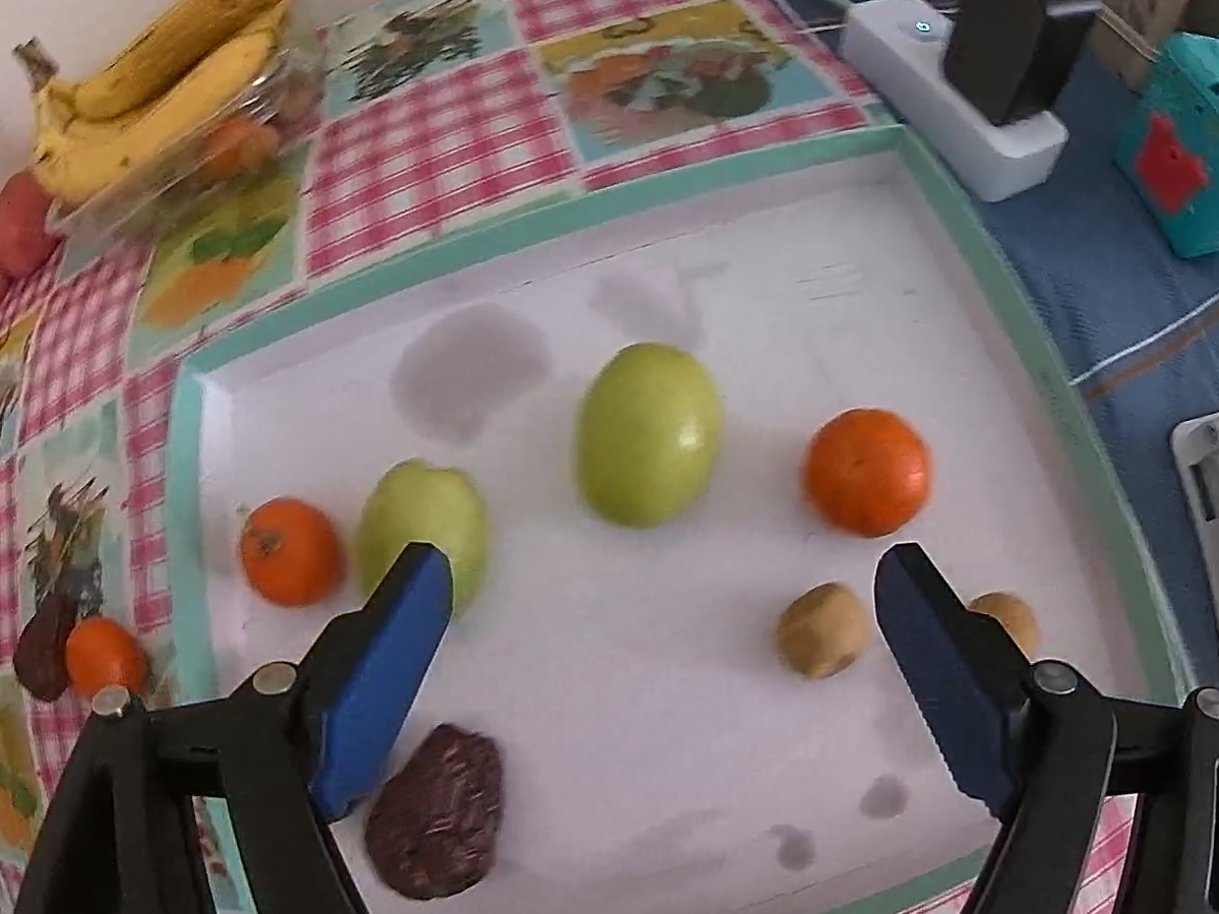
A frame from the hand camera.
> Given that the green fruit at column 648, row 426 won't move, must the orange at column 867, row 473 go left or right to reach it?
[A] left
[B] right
[A]
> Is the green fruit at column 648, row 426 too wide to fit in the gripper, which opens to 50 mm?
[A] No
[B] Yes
[A]
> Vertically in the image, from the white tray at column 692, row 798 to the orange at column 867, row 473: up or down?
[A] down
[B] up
[B]
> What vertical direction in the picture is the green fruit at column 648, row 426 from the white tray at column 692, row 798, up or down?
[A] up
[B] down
[A]
